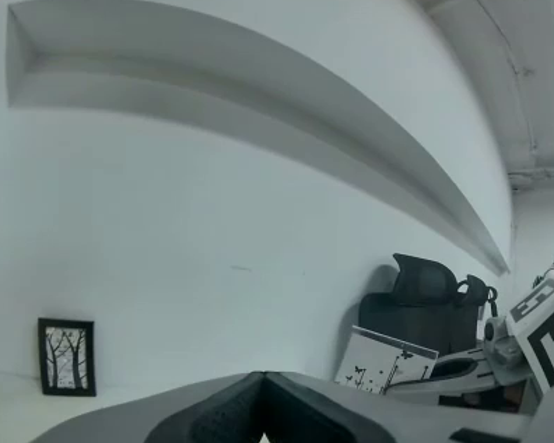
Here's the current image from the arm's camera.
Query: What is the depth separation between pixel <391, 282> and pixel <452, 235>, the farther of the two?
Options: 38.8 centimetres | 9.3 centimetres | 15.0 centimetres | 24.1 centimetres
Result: 38.8 centimetres
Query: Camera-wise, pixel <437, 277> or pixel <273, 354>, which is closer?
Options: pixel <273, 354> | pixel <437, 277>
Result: pixel <273, 354>
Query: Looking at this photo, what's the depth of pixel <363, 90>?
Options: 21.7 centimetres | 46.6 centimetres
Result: 46.6 centimetres
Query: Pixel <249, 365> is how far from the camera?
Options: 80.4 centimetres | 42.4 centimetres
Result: 42.4 centimetres
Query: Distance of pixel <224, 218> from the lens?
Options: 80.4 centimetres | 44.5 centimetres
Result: 44.5 centimetres
